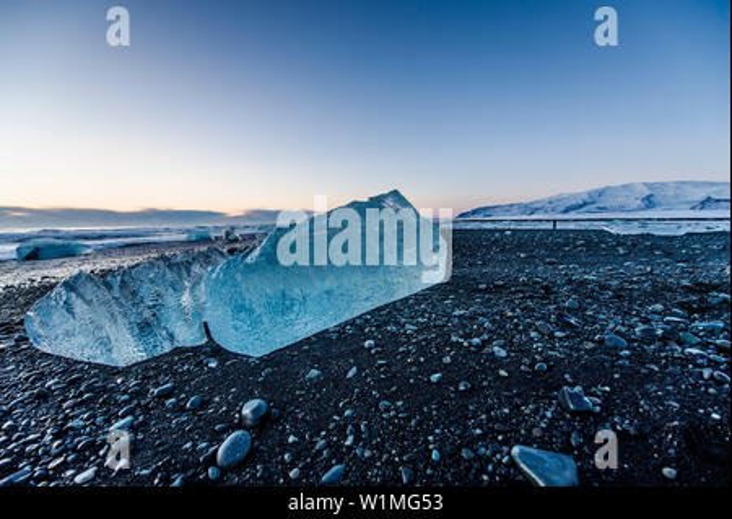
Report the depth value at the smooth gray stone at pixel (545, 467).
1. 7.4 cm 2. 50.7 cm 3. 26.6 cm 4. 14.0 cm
2
